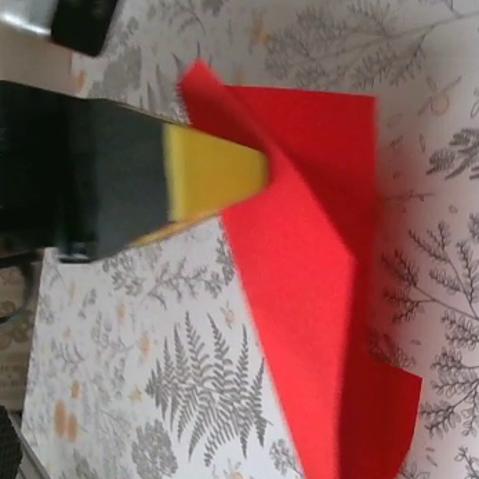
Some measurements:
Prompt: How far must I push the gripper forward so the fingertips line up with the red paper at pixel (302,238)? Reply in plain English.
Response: The remaining forward travel before the fingers are even with the red paper is 4.4 inches.

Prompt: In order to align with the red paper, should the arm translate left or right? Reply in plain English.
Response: Relative to the end effector, the red paper falls on the right.

